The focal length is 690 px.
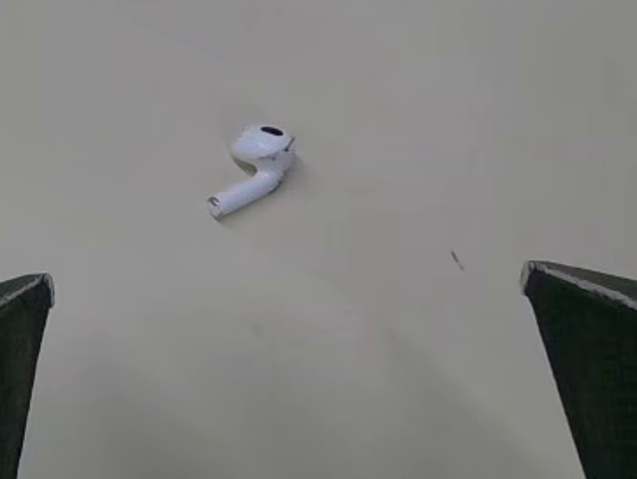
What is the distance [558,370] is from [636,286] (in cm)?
1.7

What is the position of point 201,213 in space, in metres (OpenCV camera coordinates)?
(-0.033, -0.007, 0.192)

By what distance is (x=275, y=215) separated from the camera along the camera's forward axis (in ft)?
0.649

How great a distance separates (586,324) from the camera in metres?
0.091

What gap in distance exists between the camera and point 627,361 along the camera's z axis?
0.082 meters

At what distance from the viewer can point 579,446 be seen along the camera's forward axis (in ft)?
0.308

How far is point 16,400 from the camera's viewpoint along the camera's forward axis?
0.274 ft

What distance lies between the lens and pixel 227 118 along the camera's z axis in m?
0.207

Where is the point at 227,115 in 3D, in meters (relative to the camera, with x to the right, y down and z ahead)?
(-0.028, -0.038, 0.207)

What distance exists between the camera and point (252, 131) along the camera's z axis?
0.634 ft

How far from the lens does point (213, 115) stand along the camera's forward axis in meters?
0.206

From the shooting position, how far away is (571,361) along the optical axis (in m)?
0.095

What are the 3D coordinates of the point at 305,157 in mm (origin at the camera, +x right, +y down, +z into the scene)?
(-4, -25, 208)
